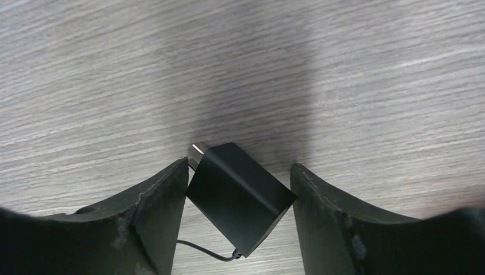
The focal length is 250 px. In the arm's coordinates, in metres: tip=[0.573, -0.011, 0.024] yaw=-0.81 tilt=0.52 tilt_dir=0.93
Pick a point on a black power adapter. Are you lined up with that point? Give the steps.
Black power adapter: at (241, 197)
Going straight down, the gripper lands at: (238, 166)
Gap right in the image ≈ 0.005 m
Gap up in the image ≈ -0.002 m
Image right, in the arm's axes = (cos(yaw), sin(yaw)) = (cos(-0.81), sin(-0.81)) = (0.689, -0.724)
Image up, in the arm's axes = (-sin(yaw), cos(yaw)) = (0.724, 0.689)
Move = gap right × image right + gap up × image up = 0.005 × (0.689, -0.724) + (-0.002) × (0.724, 0.689) = (0.002, -0.005) m
New position = tip + move = (0.573, -0.011) + (0.002, -0.005) = (0.575, -0.016) m
Distance to move = √(0.002² + (-0.005)²) = 0.005 m
Lined up (within 0.02 m)? 0.005 < 0.02, so yes
